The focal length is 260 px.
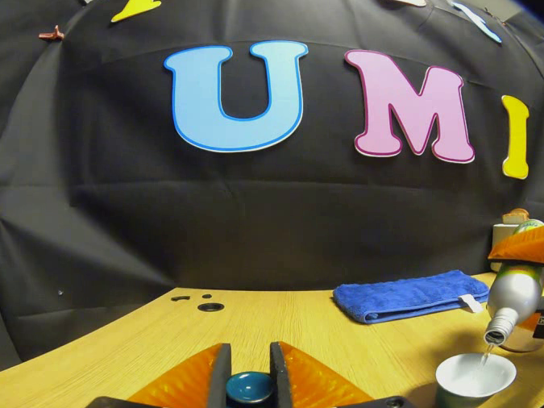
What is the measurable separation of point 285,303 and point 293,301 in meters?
0.027

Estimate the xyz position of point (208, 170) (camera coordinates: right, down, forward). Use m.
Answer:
(-0.142, -0.088, 0.568)

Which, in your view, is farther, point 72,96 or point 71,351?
point 72,96

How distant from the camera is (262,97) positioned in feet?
1.780

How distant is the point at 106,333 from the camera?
0.964 feet

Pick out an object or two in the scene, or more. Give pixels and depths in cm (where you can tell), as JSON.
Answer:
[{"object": "dark teal lid", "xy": [249, 390], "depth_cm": 8.5}, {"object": "tilted bottle", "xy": [512, 300]}, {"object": "wooden desk", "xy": [138, 360], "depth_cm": 23.2}, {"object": "towel", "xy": [409, 295], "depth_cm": 44.3}, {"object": "open white-lined teacup", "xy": [475, 382]}]

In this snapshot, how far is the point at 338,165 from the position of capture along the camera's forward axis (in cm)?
56.5

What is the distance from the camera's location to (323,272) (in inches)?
23.67

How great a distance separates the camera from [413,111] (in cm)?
53.5

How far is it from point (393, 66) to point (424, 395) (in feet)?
2.401

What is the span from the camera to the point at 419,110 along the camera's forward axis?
534 millimetres

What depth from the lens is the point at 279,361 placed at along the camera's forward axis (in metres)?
0.103

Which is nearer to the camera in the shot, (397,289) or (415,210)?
(397,289)

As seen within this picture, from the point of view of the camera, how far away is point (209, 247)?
0.597m

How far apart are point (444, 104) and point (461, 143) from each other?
0.124m

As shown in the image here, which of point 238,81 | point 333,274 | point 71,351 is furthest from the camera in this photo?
point 333,274

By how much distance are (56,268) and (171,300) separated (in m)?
0.332

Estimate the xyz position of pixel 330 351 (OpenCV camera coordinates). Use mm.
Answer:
(86, 223, 293)
